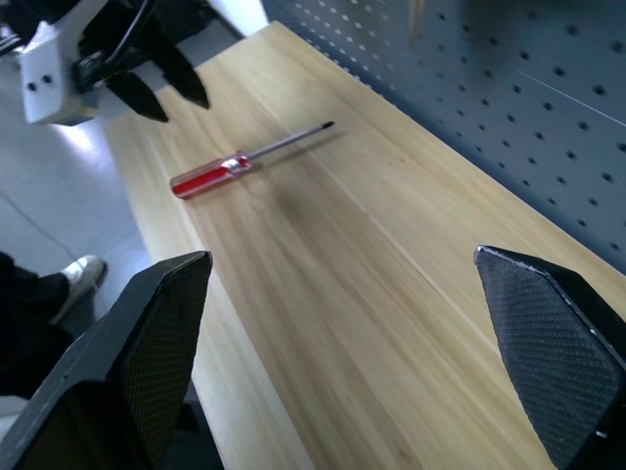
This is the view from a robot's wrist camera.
- Which is the far one, pixel (453, 132) or pixel (267, 337)? Answer in a sentence.
- Comparing pixel (453, 132) with pixel (267, 337), the object at greater depth is pixel (453, 132).
- So how far away from us is pixel (439, 249) in this picture? No need to be exact. Answer in a sentence.
- The estimated depth of pixel (439, 249) from the camera is 29 cm.
- what depth is pixel (169, 202) at
No need to be exact. Answer in a sentence.
- Pixel (169, 202) has a depth from the camera of 40 cm.
- Distance between pixel (438, 80) and pixel (579, 232) please
No need to be exact. Answer in a sentence.
- Pixel (438, 80) and pixel (579, 232) are 16 cm apart.
- quick q: pixel (579, 232) under 50 cm from the cam?
- Yes.
- Range to pixel (272, 426)? No need to be exact. Answer in a sentence.
- Pixel (272, 426) lies at roughly 26 cm from the camera.
